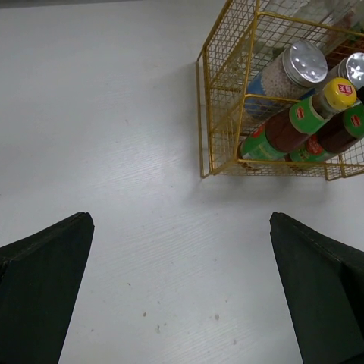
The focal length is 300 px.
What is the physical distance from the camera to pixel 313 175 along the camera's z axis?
21.39 inches

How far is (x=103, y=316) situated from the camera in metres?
0.396

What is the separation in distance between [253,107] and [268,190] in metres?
0.167

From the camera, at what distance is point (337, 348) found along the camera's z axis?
0.080 meters

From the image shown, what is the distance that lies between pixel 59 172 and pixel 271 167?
0.335 metres

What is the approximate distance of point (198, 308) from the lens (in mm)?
433

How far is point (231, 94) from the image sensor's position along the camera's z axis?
509mm

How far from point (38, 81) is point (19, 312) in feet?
1.405

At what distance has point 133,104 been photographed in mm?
474

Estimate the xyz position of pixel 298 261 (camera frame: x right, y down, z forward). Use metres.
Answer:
(0.044, 0.030, 0.110)

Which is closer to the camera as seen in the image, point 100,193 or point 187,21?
point 100,193

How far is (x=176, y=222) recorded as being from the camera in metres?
0.452

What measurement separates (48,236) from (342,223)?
555mm

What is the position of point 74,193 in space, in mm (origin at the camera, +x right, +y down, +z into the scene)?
(-151, 17, 420)

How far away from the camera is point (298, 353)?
46.0cm

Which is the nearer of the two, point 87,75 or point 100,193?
point 100,193

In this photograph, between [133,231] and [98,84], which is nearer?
[133,231]
